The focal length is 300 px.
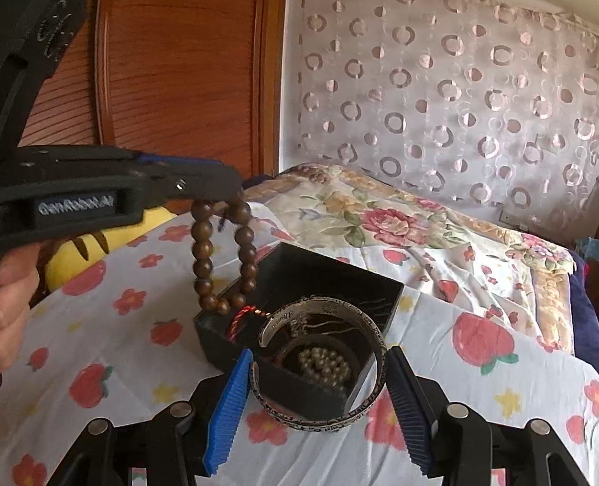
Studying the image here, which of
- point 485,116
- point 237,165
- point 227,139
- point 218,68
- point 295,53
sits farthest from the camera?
point 295,53

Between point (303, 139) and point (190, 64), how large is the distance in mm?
1439

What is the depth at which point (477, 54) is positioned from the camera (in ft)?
4.223

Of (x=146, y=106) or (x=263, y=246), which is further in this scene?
(x=146, y=106)

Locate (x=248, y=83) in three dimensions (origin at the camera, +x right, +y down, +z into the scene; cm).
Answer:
(-22.7, -69.4, 112.9)

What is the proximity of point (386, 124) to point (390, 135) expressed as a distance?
78mm

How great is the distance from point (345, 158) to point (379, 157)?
265 mm

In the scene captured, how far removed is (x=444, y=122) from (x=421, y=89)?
0.863 ft

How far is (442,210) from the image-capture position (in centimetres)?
118.1

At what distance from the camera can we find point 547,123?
3.991 feet

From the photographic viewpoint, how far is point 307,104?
2068 millimetres

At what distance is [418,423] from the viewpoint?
2.65 inches

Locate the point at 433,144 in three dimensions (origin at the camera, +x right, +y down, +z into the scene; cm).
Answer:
(86.4, -67.5, 173.3)

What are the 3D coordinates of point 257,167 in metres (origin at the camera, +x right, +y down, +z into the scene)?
(-0.200, -0.365, 1.373)

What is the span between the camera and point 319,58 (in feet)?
6.051

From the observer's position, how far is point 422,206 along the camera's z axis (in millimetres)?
1207

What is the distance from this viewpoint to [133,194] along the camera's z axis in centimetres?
8.3

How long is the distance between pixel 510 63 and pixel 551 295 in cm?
145.4

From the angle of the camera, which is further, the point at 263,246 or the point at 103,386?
the point at 263,246

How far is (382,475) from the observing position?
150mm

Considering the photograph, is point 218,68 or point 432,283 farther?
point 218,68

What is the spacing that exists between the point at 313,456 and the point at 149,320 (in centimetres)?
21.4

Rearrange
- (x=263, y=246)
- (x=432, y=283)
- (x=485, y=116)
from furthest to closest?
(x=485, y=116)
(x=432, y=283)
(x=263, y=246)
